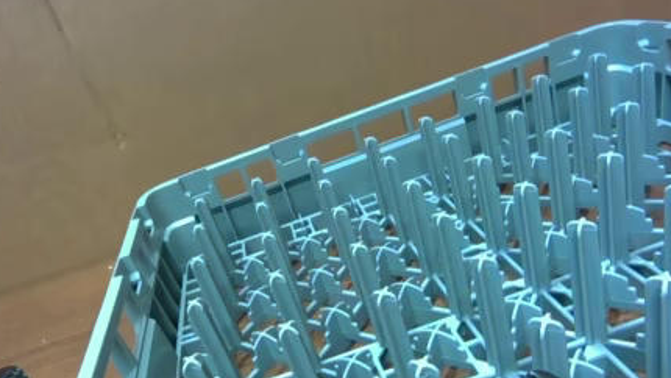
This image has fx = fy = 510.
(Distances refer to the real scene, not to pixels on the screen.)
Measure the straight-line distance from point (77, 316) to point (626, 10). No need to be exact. The actual distance between point (77, 316) and point (626, 10) is close to 70 cm.
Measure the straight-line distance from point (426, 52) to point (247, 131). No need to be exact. The actual distance between point (426, 52) and point (247, 131) is close to 22 cm.
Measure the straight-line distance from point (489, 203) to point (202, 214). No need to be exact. The actual distance between point (489, 203) and point (202, 214) is close to 25 cm.
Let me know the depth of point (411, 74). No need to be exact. The scene depth at point (411, 74) is 61 cm.
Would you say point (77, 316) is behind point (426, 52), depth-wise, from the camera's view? no
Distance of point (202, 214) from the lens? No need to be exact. The distance between the lens and point (202, 214) is 47 cm.
